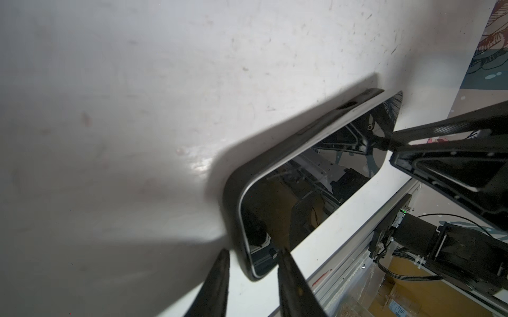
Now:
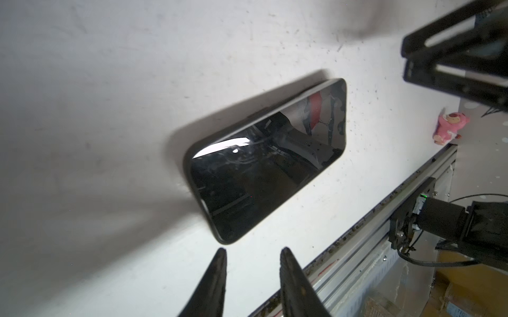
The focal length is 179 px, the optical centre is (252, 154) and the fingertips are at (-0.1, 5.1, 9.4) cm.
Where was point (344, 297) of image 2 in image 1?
[328, 304]
